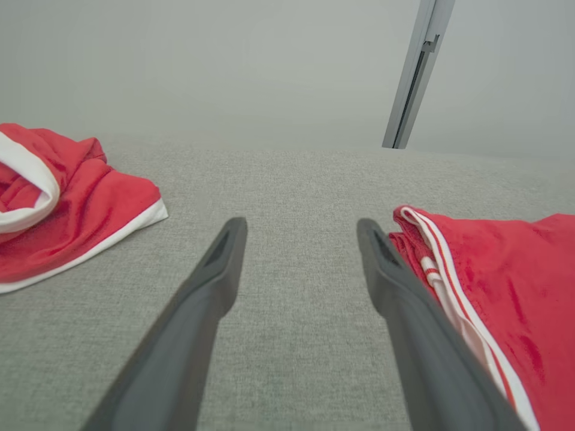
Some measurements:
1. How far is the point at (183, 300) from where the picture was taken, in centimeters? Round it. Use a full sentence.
From the viewpoint of this photo, the point at (183, 300) is 8 centimeters away.
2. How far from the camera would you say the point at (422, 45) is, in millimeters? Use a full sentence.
The point at (422, 45) is at a depth of 600 millimeters.
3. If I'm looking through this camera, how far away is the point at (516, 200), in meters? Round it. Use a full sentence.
From where the picture was taken, the point at (516, 200) is about 0.30 meters away.
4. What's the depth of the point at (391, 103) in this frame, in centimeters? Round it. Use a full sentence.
The distance between the lens and the point at (391, 103) is 67 centimeters.
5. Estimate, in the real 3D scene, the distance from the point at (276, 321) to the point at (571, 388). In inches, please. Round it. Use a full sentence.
From the point at (276, 321) to the point at (571, 388) it is 6 inches.
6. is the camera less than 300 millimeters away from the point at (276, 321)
Yes
